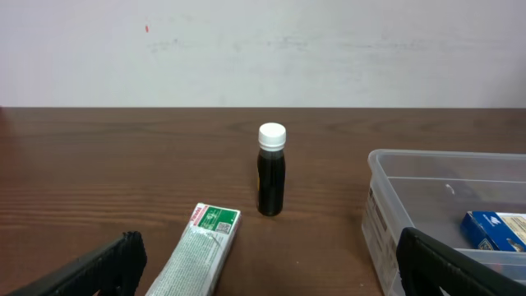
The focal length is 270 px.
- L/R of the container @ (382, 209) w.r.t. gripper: Right.
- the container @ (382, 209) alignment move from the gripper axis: Right: 106 mm; down: 82 mm.
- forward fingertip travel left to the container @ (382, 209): 121 mm.
